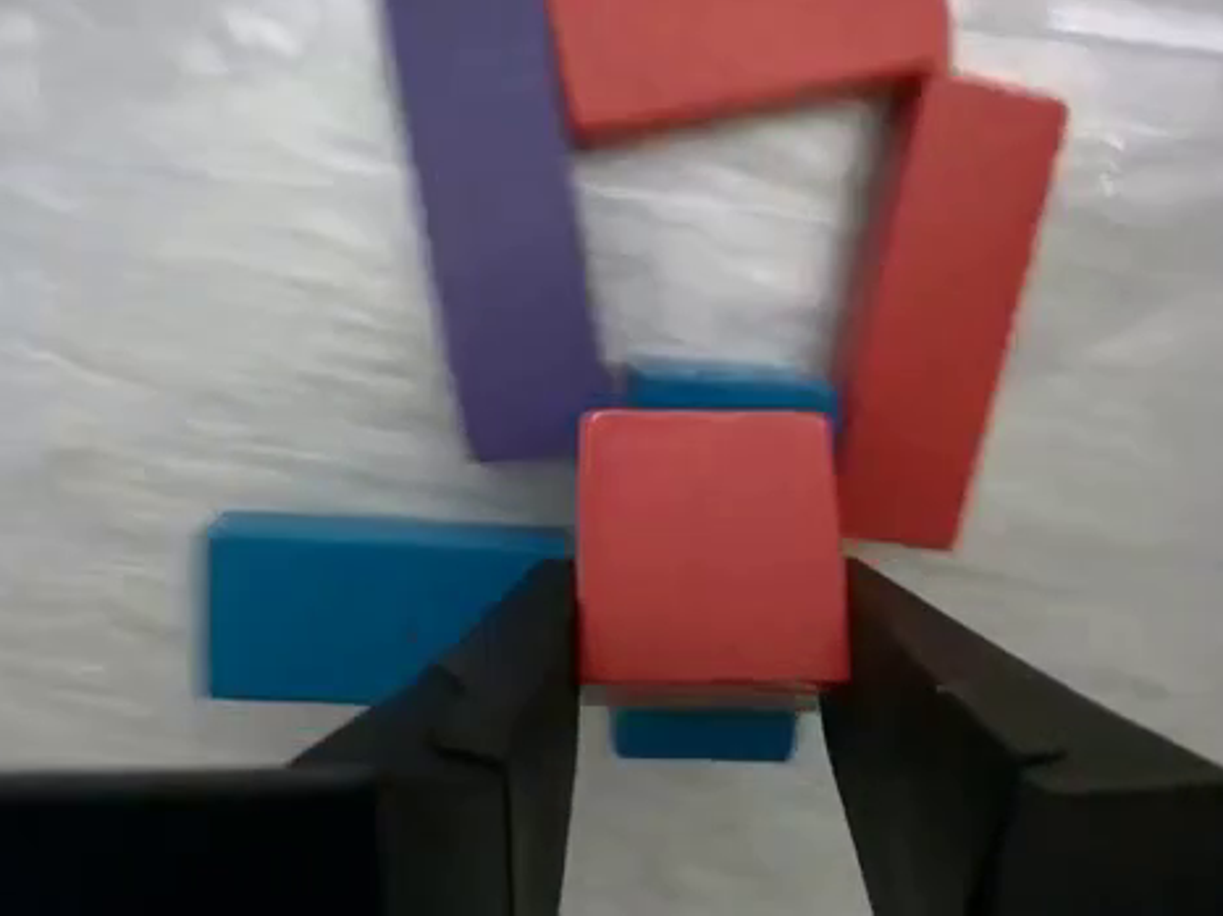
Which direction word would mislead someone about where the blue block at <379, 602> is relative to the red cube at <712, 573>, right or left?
right
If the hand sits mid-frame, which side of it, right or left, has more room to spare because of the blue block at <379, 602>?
right
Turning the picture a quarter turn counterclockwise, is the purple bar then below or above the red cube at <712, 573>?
below
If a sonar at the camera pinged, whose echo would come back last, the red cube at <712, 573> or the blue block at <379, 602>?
the blue block
